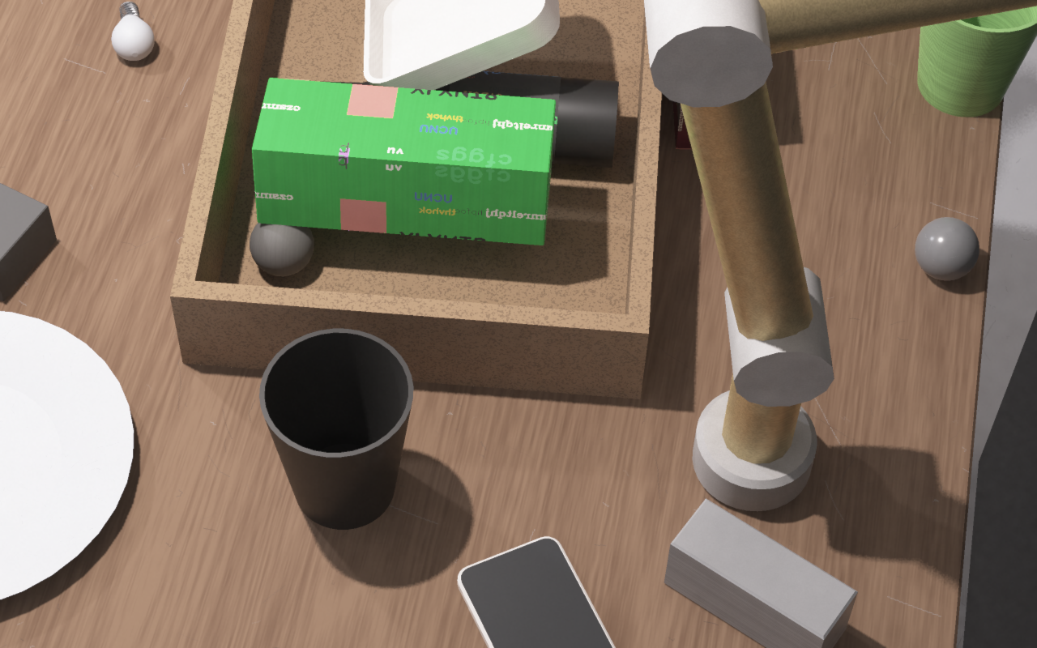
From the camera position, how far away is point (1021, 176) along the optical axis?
2531 mm

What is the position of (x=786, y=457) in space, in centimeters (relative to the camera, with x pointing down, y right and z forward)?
(8.3, 16.6, 131.9)

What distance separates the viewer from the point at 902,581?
131.1 centimetres

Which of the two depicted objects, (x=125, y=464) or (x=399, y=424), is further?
(x=125, y=464)

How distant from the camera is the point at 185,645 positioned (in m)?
1.275

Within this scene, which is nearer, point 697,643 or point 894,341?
point 697,643

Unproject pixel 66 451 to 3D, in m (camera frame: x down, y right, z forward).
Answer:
(0.081, -0.286, 1.345)

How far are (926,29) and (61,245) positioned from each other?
0.615 metres

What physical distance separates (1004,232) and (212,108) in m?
1.313

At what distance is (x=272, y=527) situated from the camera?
132.3cm

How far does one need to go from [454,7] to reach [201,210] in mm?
239

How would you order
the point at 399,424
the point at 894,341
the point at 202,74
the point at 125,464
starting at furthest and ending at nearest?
the point at 202,74 > the point at 894,341 > the point at 125,464 > the point at 399,424

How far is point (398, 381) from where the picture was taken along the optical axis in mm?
1277

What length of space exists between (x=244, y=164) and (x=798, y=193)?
38.7 centimetres

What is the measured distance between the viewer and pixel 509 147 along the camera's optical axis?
136.4 centimetres

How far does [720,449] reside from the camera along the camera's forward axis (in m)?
1.322

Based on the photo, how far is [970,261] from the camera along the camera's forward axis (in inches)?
55.83
